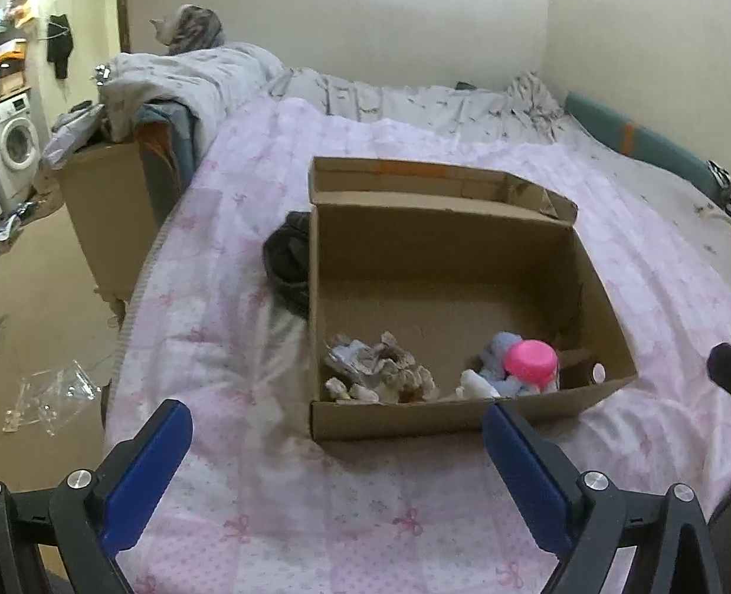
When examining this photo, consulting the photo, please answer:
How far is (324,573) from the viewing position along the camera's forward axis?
0.197 metres

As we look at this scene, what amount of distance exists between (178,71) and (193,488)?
2.589ft

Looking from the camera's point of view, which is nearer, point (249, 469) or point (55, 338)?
point (249, 469)

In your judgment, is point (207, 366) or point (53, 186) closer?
point (207, 366)

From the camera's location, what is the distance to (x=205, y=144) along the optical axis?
536mm

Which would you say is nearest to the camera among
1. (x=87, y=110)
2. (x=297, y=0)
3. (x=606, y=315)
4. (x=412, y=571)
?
(x=412, y=571)

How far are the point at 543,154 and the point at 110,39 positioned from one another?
391.4cm

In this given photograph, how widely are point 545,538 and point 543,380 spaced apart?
0.822 ft

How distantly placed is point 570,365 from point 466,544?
203 mm

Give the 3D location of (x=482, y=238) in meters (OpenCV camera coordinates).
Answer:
(0.123, -0.061, 0.364)

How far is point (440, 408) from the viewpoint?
229mm

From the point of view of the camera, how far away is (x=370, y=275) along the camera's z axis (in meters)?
0.398

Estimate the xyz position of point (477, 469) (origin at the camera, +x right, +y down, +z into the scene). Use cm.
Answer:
(9.5, 14.3, 26.9)

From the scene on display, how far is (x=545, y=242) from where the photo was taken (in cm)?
37.2

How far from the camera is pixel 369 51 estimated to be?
143.4 cm

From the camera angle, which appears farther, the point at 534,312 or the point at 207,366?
the point at 534,312

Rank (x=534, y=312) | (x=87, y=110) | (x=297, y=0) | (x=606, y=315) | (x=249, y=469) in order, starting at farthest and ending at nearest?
1. (x=297, y=0)
2. (x=87, y=110)
3. (x=534, y=312)
4. (x=606, y=315)
5. (x=249, y=469)

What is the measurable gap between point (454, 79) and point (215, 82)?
137.1 cm

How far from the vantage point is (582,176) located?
82.8 centimetres

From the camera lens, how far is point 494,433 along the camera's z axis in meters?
0.103

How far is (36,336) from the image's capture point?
0.895 meters

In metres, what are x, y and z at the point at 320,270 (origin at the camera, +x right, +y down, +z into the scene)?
(-0.048, -0.028, 0.384)

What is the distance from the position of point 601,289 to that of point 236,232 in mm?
452
